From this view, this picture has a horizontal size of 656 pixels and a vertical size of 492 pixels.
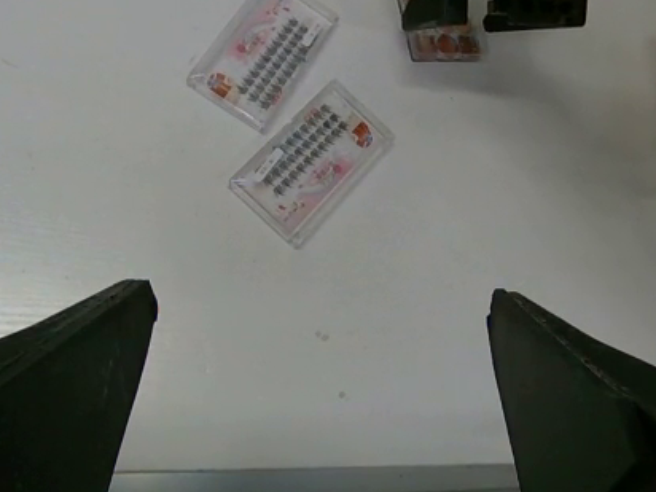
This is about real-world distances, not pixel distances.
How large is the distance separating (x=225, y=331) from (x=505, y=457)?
21.7 centimetres

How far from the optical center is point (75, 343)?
4.35 inches

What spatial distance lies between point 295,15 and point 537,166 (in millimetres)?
230

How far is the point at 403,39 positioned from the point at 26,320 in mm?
344

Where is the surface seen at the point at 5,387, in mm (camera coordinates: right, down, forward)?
(-45, 20, 88)

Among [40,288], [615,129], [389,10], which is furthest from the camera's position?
[615,129]

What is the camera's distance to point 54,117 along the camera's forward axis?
397mm

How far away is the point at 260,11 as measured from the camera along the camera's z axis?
46.3 cm

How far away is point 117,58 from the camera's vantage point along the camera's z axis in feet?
1.375

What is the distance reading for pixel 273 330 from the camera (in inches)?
16.09

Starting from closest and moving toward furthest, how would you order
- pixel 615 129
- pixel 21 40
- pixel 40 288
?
pixel 40 288 → pixel 21 40 → pixel 615 129

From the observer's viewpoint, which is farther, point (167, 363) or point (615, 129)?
point (615, 129)

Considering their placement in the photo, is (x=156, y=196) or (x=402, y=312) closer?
(x=156, y=196)

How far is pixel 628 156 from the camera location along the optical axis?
1.800 feet

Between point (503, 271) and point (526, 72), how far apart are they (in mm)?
184

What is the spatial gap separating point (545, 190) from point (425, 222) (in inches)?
4.63

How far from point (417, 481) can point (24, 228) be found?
11.67 inches

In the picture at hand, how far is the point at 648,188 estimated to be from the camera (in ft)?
1.793

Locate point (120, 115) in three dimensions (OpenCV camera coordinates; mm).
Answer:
(-136, -86, 410)

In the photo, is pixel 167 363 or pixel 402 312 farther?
pixel 402 312

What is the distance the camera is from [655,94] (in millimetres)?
580

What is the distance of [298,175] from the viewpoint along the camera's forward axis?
44.0cm

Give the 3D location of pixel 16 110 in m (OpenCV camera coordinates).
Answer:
(-0.194, -0.085, 0.390)
